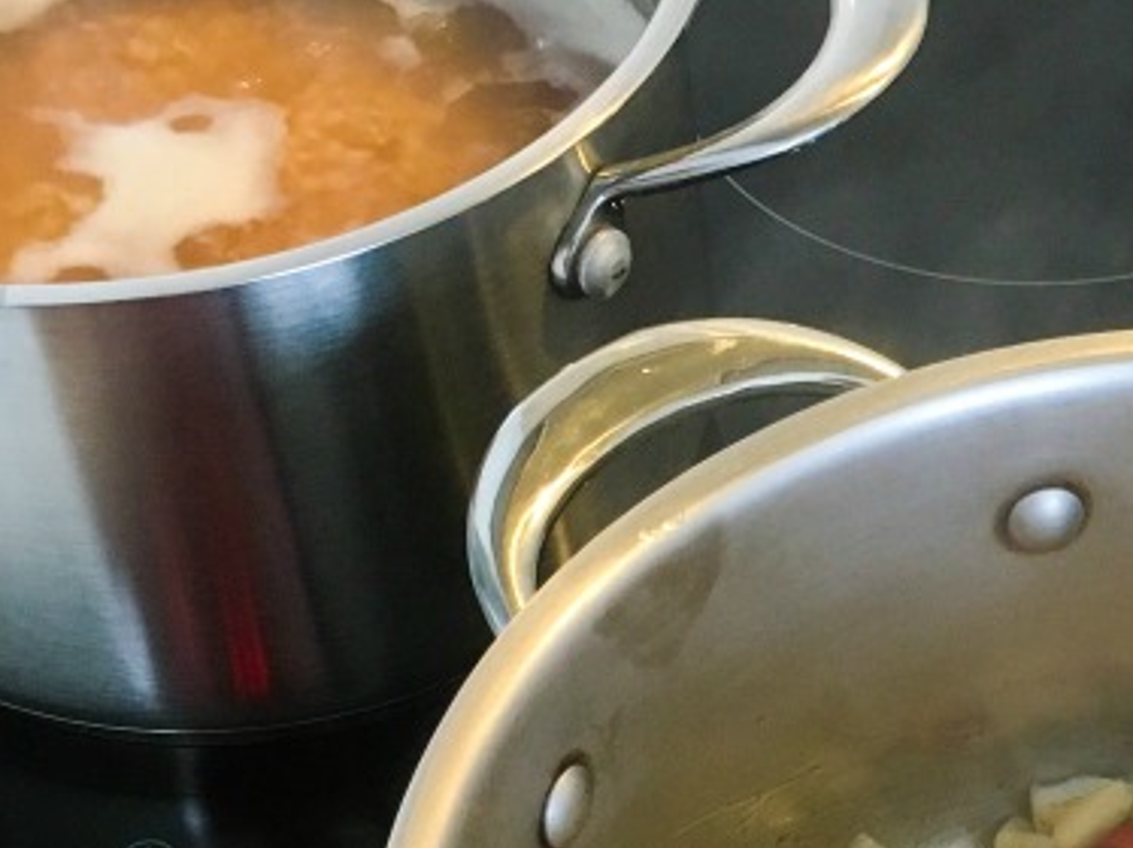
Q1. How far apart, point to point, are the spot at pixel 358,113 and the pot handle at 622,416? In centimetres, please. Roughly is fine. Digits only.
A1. 13

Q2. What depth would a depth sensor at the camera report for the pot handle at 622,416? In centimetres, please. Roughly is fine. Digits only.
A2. 59

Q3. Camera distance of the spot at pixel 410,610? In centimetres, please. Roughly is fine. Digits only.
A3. 64

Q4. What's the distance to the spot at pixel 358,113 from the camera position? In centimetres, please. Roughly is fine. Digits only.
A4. 68

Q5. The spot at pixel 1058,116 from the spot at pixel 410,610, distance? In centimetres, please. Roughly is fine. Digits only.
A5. 20

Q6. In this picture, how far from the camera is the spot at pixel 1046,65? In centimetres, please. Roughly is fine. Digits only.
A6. 77

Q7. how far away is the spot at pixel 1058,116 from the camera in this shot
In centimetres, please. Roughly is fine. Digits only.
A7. 76

